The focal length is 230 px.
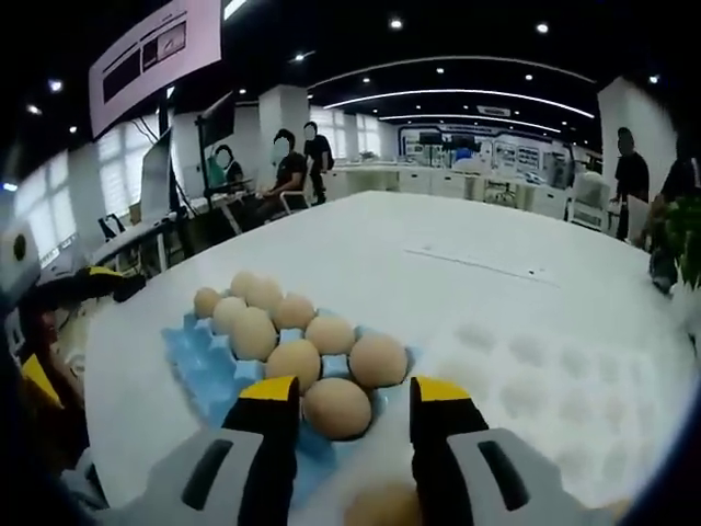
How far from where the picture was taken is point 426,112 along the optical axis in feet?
15.384

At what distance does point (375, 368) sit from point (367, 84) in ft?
18.281

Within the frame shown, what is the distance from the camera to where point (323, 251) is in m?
0.442

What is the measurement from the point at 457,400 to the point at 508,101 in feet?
20.443

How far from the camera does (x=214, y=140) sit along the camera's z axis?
1256mm

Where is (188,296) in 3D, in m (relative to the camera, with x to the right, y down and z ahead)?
(-0.283, 0.042, 0.321)

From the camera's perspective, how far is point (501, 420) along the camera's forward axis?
4.97 inches

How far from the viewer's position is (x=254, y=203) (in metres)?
1.924

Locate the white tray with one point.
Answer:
(548, 362)

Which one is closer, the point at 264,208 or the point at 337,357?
the point at 337,357

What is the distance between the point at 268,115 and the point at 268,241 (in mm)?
4244

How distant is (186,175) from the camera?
10.577 ft

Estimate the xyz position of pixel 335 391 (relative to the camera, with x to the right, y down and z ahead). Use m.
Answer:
(-0.011, 0.069, 0.120)

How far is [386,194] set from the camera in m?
0.950

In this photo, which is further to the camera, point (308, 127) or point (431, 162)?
point (431, 162)

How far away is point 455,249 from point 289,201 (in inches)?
73.35

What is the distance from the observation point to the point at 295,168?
2016 mm

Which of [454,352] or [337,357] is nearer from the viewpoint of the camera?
[337,357]

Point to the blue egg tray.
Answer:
[204, 362]
